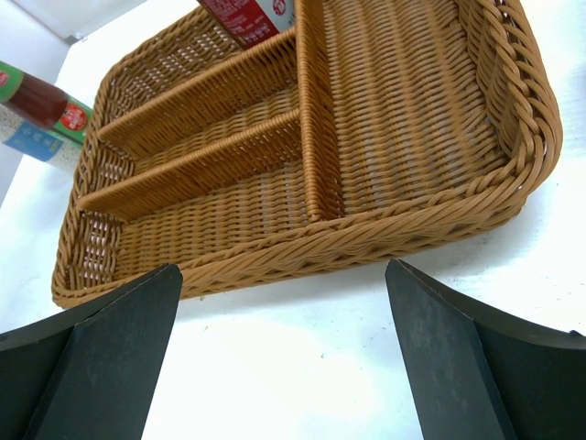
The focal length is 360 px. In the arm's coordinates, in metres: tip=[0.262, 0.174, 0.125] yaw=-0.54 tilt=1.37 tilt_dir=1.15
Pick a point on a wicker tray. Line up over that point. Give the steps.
Wicker tray: at (404, 151)
Where the gripper would land: (373, 316)
Error right in the image ≈ 0.039 m
Error up in the image ≈ 0.108 m
Image right, in the arm's axes = (cos(yaw), sin(yaw)) = (cos(-0.54), sin(-0.54)) = (0.858, -0.514)
Image up, in the arm's axes = (-sin(yaw), cos(yaw)) = (0.514, 0.858)
Move = error right * image right + error up * image up = 0.039 * (0.858, -0.514) + 0.108 * (0.514, 0.858) = (0.089, 0.073) m
Goal = tip + move = (0.262, 0.174) + (0.089, 0.073) = (0.351, 0.247) m
Distance to move = sqrt(0.089^2 + 0.073^2) = 0.115 m
Lined up before moving (within 0.02 m)? 0.115 >= 0.02, so no
